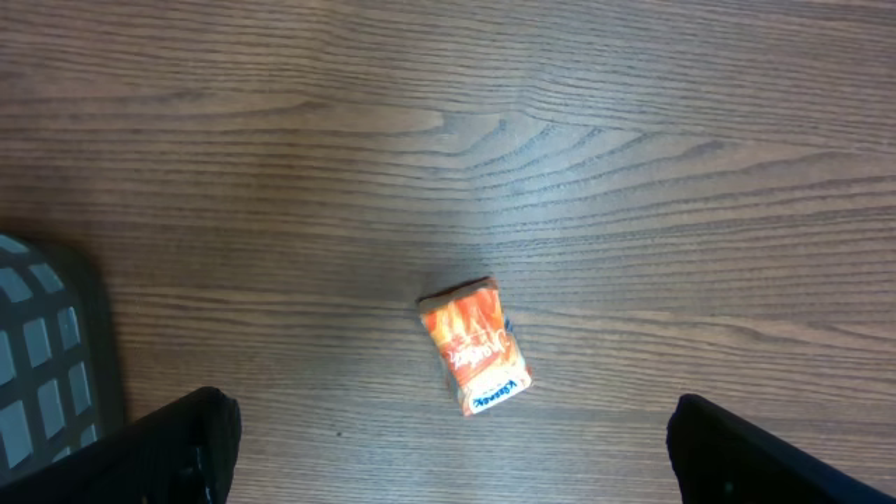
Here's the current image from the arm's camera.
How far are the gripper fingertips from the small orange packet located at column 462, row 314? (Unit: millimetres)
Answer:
180 millimetres
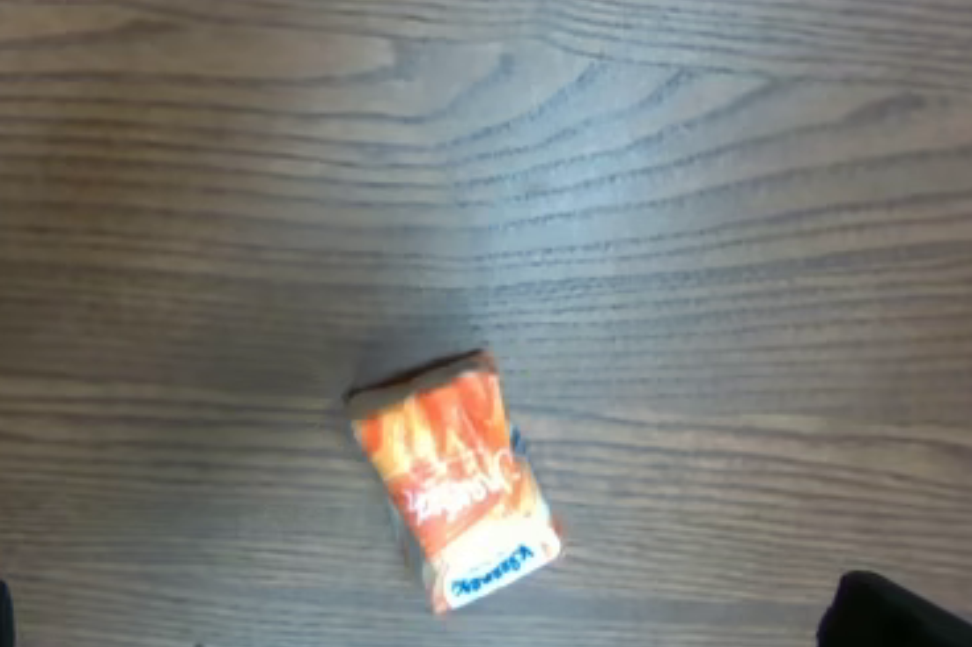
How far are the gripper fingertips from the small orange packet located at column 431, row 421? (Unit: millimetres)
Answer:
180 millimetres
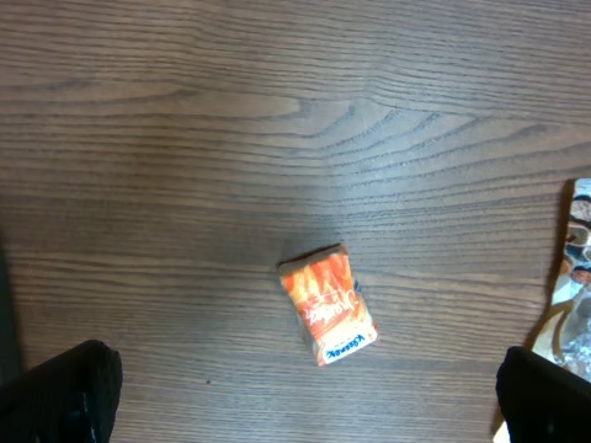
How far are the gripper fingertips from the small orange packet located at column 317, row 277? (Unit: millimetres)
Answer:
180 millimetres
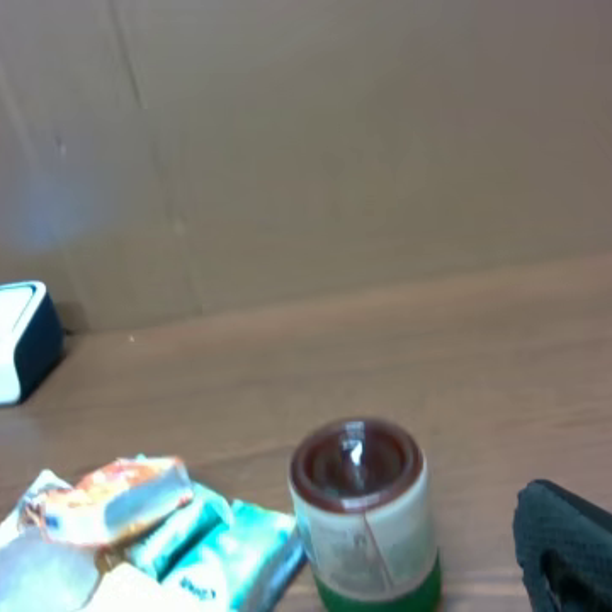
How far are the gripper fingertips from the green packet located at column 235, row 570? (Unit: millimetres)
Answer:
217 millimetres
